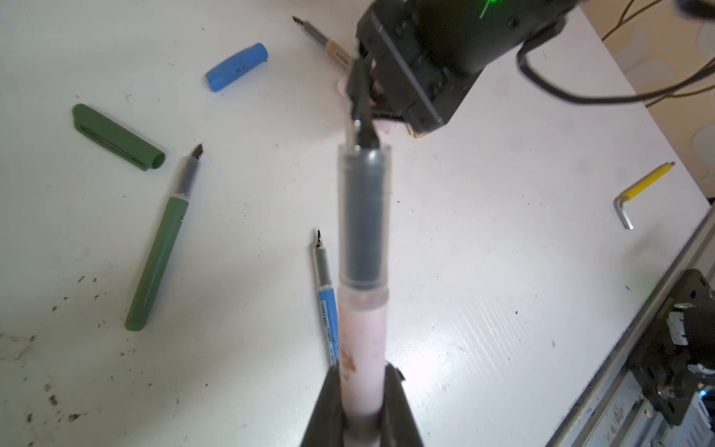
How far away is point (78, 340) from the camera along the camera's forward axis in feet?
0.528

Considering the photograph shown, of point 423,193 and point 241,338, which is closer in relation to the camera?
point 241,338

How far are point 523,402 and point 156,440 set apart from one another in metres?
0.275

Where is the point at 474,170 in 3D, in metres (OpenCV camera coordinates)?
(0.125, -0.053, 0.290)

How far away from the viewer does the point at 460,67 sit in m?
0.147

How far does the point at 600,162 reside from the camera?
364mm

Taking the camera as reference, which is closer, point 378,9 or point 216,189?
point 378,9

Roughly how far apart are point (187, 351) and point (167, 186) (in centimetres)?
10.6

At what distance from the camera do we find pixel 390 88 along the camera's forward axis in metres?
0.146

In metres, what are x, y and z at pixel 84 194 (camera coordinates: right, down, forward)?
(-0.177, -0.017, 0.181)

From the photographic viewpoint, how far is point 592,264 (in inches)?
12.12

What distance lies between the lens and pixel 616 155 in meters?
0.381

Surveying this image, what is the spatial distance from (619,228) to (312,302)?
39.1 centimetres

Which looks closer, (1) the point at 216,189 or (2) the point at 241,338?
(2) the point at 241,338

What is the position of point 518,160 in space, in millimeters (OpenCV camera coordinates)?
(187, -68, 315)

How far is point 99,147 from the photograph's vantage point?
191 mm

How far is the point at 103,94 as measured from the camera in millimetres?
201

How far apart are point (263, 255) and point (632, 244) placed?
44.0 centimetres

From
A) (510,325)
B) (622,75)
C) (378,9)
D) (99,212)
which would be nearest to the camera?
(378,9)

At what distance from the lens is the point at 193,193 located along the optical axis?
0.659ft

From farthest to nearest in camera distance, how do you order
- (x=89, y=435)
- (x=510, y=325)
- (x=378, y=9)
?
(x=510, y=325), (x=89, y=435), (x=378, y=9)

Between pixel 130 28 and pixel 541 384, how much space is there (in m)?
0.446

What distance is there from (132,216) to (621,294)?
479 mm
